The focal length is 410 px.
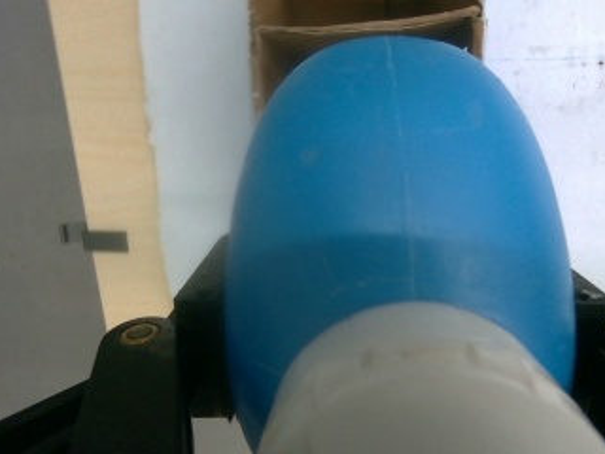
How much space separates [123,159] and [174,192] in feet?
0.192

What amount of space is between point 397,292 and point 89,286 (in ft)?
4.161

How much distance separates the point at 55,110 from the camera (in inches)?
41.96

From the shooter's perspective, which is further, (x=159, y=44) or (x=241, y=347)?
(x=159, y=44)

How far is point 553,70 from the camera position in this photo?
0.313m

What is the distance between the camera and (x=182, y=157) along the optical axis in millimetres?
377

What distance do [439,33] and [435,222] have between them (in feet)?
0.488

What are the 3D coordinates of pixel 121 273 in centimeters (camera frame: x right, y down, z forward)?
(-18.1, 4.7, 42.5)

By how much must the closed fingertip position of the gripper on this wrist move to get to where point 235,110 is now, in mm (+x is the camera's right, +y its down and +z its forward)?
(-75, -108, 248)

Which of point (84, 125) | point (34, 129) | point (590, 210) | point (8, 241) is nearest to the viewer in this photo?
point (590, 210)

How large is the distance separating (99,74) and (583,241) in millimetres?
453

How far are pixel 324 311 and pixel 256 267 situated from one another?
0.015 m

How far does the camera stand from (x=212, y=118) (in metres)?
0.365

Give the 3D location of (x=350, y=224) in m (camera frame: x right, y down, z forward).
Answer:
(0.008, 0.000, 0.066)

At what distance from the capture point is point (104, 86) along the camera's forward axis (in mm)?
380

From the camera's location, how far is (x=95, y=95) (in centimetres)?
38.3

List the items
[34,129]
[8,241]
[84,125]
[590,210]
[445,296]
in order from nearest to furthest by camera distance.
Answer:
[445,296], [590,210], [84,125], [34,129], [8,241]

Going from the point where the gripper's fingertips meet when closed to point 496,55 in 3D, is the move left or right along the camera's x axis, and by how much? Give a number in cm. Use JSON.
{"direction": "right", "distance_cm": 13.7}

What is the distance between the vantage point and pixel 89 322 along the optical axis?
1200 millimetres

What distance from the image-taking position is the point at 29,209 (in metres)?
1.135

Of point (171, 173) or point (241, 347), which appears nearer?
point (241, 347)

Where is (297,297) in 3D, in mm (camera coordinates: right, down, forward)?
(-1, 11, 66)

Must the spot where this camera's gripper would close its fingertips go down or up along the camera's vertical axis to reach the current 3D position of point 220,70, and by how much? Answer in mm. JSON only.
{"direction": "up", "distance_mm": 140}

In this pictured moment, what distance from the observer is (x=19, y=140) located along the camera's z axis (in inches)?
43.14

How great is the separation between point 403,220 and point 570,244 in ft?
1.168

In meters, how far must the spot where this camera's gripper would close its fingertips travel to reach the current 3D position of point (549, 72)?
0.300
